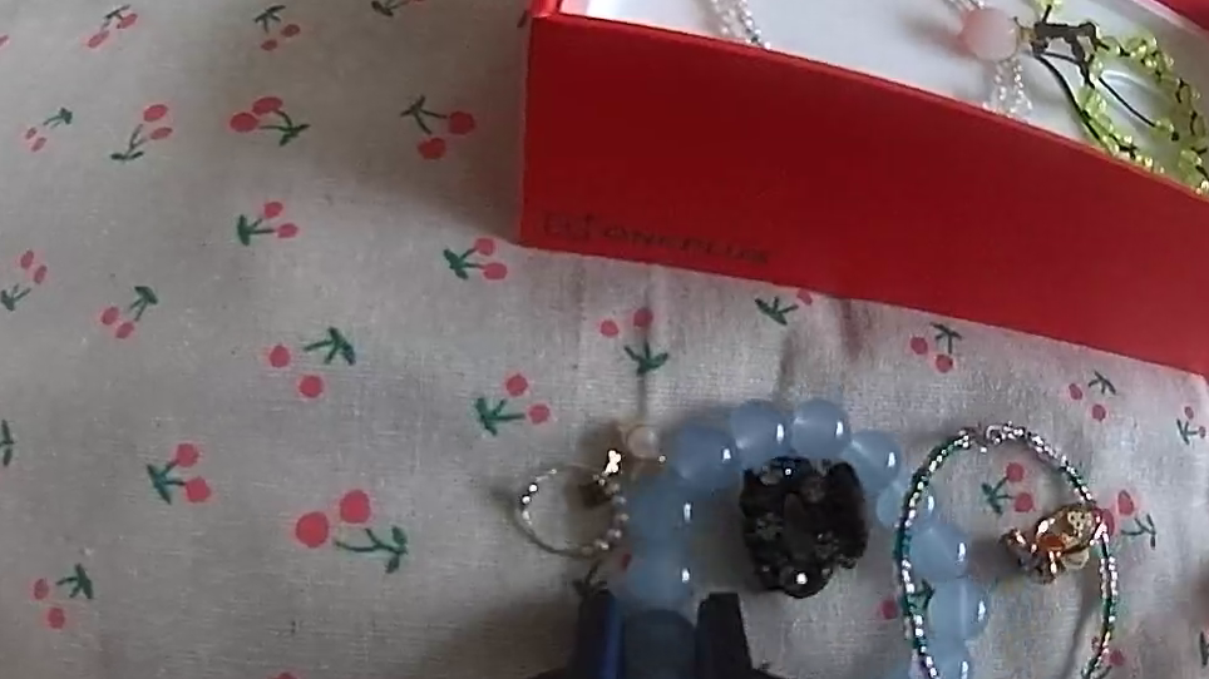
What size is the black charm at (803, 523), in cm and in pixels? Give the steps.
True size: about 2.3 cm
Opposite edges: (798, 456), (810, 595)
Size in the image = sqrt((810 - 798)^2 + (595 - 456)^2) = 140 px
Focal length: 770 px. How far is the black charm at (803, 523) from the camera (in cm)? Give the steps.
Distance from the camera = focal length * true size / size in the image = 770 * 2.3 / 140 = 12.6 cm
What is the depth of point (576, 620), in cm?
12.1
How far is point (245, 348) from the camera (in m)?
0.122
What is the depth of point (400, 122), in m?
0.141
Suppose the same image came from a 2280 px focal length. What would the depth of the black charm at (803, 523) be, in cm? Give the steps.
Distance from the camera = focal length * true size / size in the image = 2280 * 2.3 / 140 = 37.5 cm
